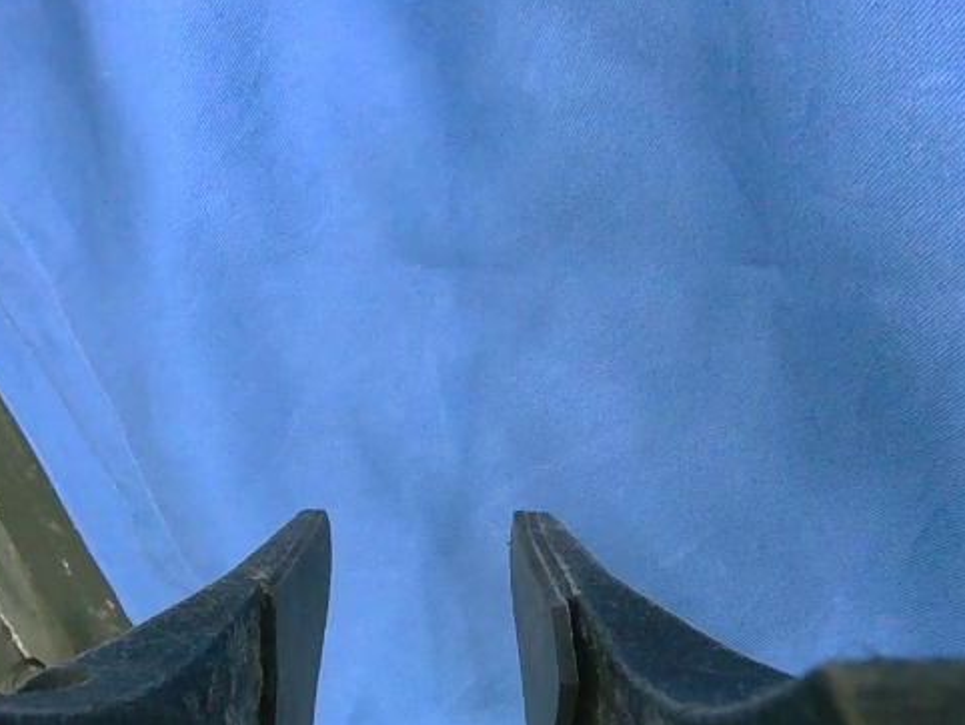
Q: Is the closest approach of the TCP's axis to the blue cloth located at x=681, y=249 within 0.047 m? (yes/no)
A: No.
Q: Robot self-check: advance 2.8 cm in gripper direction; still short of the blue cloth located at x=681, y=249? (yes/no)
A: Yes.
